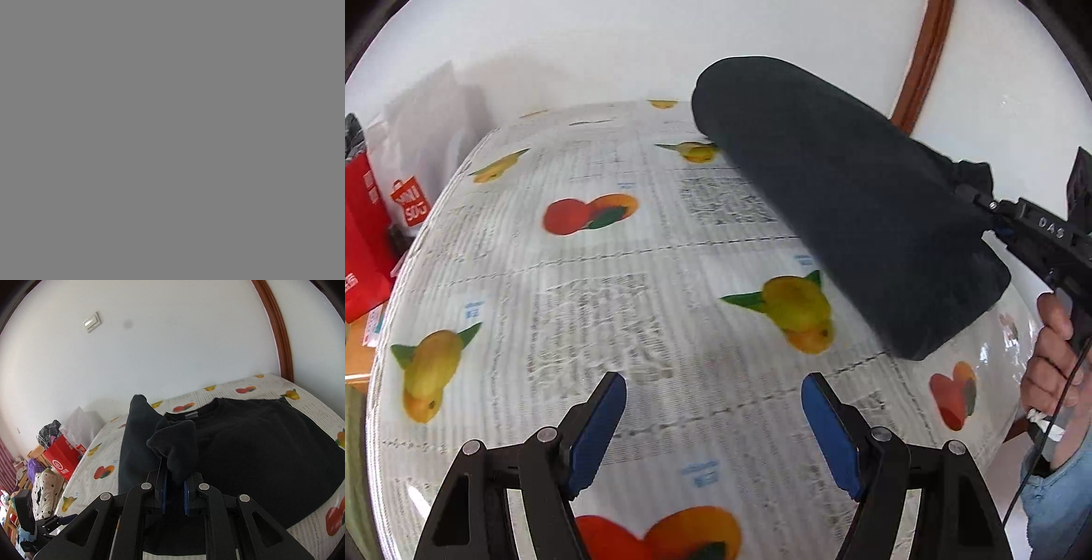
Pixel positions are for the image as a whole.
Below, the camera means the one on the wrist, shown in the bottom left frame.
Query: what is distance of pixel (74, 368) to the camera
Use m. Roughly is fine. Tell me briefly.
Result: From the viewpoint of this photo, pixel (74, 368) is 0.51 m away.
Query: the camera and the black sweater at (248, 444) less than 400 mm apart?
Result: Yes
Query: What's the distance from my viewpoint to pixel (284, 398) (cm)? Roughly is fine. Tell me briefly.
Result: In camera coordinates, pixel (284, 398) has a depth of 29 cm.
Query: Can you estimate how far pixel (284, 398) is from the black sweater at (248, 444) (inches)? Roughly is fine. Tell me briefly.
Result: The direct distance between the black sweater at (248, 444) and pixel (284, 398) works out to 9 in.
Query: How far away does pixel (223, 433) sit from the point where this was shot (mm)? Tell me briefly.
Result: Pixel (223, 433) lies at roughly 264 mm from the camera.
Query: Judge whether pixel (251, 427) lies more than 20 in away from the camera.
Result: No
